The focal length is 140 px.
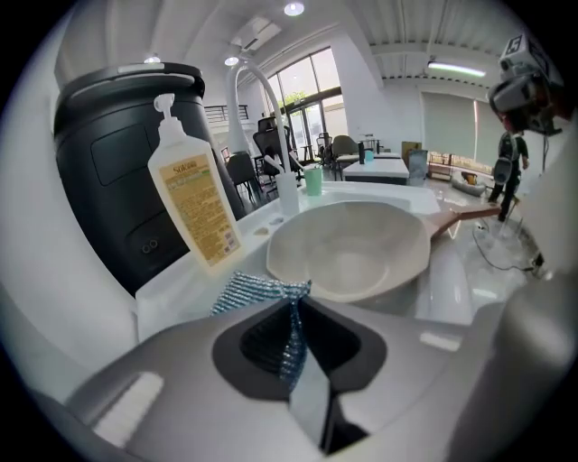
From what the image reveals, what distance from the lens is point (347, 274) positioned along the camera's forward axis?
0.266 m

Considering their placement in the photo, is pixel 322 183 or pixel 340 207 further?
pixel 322 183

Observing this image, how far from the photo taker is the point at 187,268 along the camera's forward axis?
0.246 m

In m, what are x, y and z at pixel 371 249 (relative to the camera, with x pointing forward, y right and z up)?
(0.301, 0.190, -0.045)

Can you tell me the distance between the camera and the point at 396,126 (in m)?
2.782

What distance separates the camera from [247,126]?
5050 millimetres

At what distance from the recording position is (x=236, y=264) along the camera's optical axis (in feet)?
0.842

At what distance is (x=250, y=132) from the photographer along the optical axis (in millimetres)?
5254

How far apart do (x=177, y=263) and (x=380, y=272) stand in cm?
43.1

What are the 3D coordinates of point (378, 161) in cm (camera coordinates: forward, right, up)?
(107.1, 80.6, 65.7)

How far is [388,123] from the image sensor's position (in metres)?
2.832

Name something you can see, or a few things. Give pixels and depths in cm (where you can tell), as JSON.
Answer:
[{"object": "scrubber", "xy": [263, 293]}, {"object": "pan", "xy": [348, 248], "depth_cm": 33.2}]

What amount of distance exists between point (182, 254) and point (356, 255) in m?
0.487

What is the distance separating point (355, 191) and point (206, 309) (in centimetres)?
53.2

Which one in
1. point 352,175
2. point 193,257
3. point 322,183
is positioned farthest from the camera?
point 352,175

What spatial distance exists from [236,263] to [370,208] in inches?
13.79

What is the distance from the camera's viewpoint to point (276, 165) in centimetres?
31.4

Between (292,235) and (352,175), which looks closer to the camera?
(292,235)
